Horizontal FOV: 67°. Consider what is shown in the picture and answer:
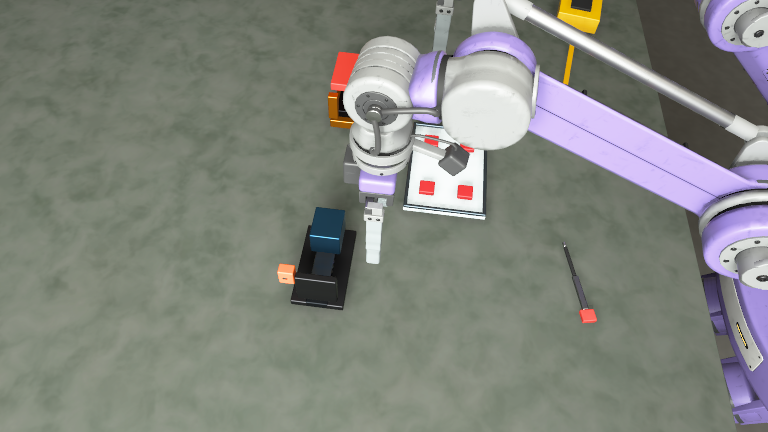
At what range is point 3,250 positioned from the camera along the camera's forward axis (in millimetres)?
904

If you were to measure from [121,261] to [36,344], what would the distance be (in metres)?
0.16

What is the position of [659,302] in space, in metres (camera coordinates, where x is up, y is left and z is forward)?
(-0.135, -0.429, 0.897)

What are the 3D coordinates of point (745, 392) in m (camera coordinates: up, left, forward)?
(-0.313, -0.641, 1.022)

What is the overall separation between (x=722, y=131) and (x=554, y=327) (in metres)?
1.80

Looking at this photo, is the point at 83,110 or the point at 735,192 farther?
the point at 83,110

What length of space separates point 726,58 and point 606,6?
1509 mm

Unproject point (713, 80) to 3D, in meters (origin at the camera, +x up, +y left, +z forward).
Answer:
(0.566, -1.377, 2.408)

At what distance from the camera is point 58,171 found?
1000 millimetres

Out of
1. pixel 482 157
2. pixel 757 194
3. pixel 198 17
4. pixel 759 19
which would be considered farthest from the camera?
pixel 198 17

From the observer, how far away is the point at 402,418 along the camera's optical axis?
2.550 feet

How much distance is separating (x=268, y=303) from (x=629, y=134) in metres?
0.56

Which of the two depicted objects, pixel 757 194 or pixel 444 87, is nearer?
pixel 444 87

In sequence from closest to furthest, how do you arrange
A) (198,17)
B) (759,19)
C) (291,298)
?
(759,19)
(291,298)
(198,17)

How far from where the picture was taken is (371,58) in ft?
1.74

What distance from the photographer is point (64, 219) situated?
942mm

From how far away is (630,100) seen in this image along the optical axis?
116.5cm

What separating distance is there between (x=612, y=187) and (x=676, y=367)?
0.33 meters

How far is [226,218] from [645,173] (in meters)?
0.65

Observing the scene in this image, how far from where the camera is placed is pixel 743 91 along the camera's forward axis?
2375 millimetres

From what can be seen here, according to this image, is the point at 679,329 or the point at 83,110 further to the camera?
the point at 83,110

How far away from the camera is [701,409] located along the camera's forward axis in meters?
0.80

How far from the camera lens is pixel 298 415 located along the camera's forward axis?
0.77m
